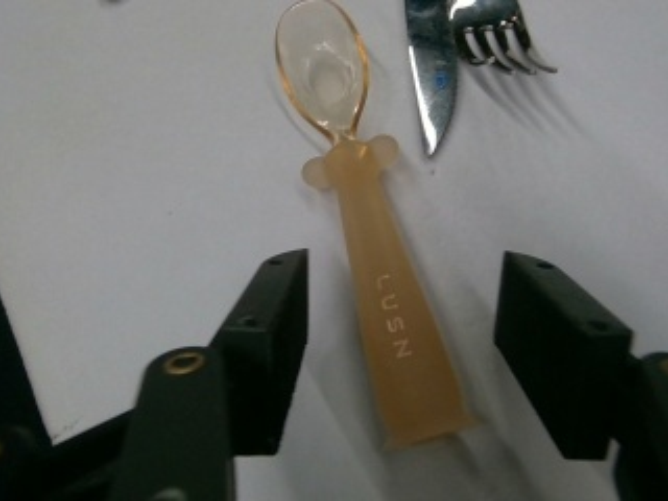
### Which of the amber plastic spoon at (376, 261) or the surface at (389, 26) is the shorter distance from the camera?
The amber plastic spoon at (376, 261)

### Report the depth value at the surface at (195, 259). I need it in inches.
5.0 in

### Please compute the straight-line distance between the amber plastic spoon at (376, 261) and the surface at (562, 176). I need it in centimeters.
5.7 cm

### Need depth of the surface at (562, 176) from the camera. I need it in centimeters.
11.9 cm

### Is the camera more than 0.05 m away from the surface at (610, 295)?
Yes

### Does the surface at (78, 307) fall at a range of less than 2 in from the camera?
No

